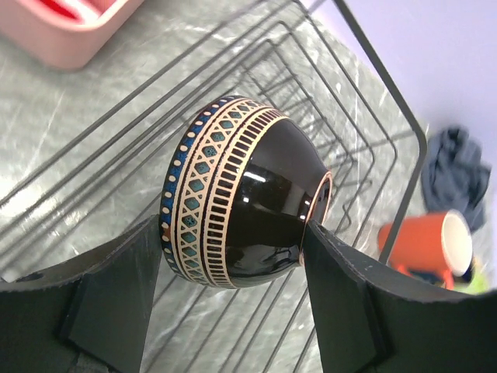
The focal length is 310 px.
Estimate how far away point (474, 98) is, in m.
0.558
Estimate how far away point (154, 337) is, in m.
0.273
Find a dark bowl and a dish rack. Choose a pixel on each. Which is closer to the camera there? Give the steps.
Dark bowl: pixel (247, 178), depth ≈ 12.8 cm
Dish rack: pixel (199, 333), depth ≈ 29.6 cm
Comparison: 12.8 < 29.6
Answer: dark bowl
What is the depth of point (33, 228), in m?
0.235
